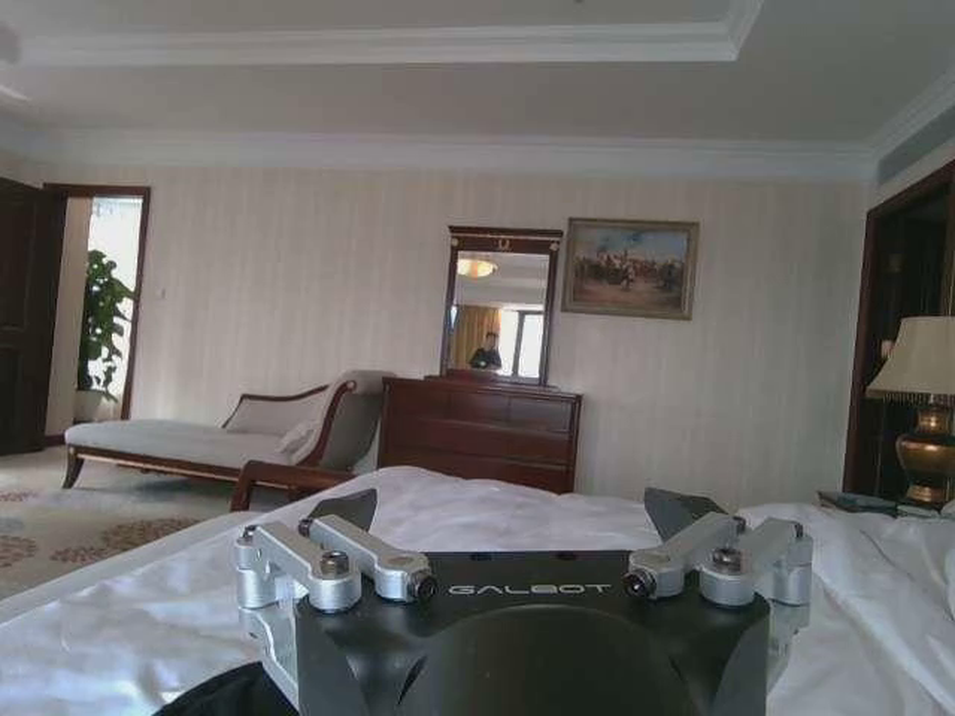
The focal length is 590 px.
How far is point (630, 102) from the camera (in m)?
3.12
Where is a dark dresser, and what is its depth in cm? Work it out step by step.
Location: (463, 428)
Edges: (383, 415), (576, 444)
Apparent span = √((576 − 383)² + (444 − 415)²) = 195 px
True span ≈ 110.9 cm
Distance from the camera = focal length × true span ÷ apparent span = 590 × 110.9 ÷ 195 = 335.5 cm
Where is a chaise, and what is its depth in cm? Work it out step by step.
Location: (320, 428)
Edges: (64, 435), (377, 422)
Apparent span = √((377 − 64)² + (435 − 422)²) = 313 px
True span ≈ 182.1 cm
Distance from the camera = focal length × true span ÷ apparent span = 590 × 182.1 ÷ 313 = 343.3 cm
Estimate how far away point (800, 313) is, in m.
3.42
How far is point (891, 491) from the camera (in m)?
3.13
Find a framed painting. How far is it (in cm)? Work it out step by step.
Location: (628, 267)
Edges: (566, 263), (693, 271)
Apparent span = √((693 − 566)² + (271 − 263)²) = 127 px
True span ≈ 76.1 cm
Distance from the camera = focal length × true span ÷ apparent span = 590 × 76.1 ÷ 127 = 353.5 cm
